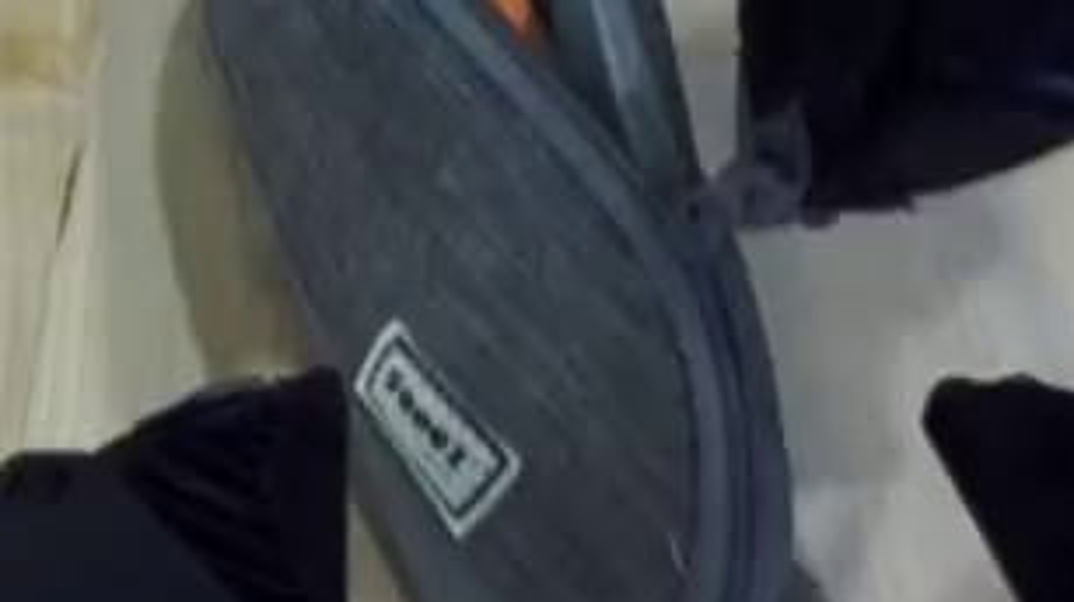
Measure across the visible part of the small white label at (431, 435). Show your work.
True size ≈ 3.8 cm
Endpoints: (364, 361), (496, 506)
Size in the image = √((496 − 364)² + (506 − 361)²) = 196 px
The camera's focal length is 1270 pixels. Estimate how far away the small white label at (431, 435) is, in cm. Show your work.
Depth = focal length × true size / size in the image = 1270 × 3.8 / 196 = 24.6 cm
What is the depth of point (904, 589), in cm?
27.1
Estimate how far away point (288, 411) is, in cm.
14.4
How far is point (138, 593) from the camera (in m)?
0.111
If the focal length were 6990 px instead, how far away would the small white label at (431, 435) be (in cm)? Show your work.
Depth = focal length × true size / size in the image = 6990 × 3.8 / 196 = 135.5 cm
